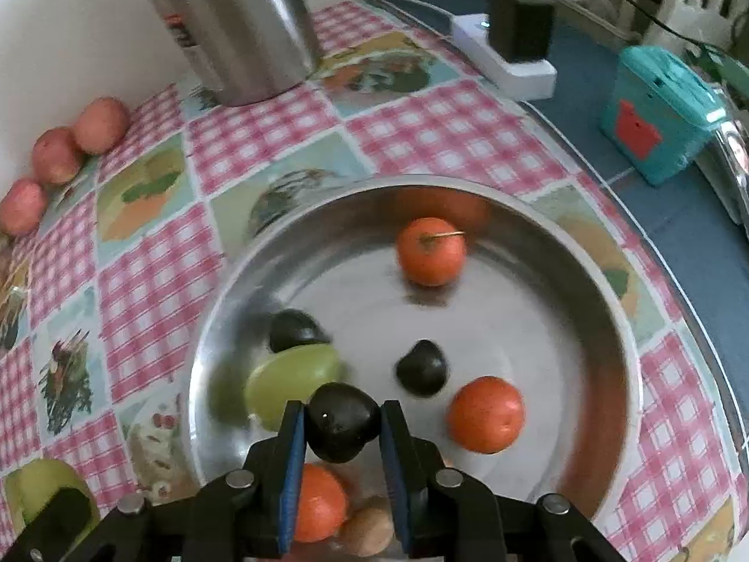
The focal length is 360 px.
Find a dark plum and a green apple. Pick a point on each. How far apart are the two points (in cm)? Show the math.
Dark plum: at (343, 428), depth: about 11.1 cm
Green apple: at (296, 383), depth: about 16.1 cm
Gap across the image: about 2.2 cm
Depth gap = 16.1 - 11.1 = 5.0 cm
Distance = sqrt(gap across the image^2 + depth gap^2) = sqrt(2.2^2 + 5.0^2) = 5.5 cm
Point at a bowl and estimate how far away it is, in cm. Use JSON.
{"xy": [614, 327], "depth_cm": 13.4}
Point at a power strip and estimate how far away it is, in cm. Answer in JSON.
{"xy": [530, 80], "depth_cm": 20.3}
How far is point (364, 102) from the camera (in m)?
0.249
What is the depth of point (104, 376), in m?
0.230
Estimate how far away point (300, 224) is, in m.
0.191
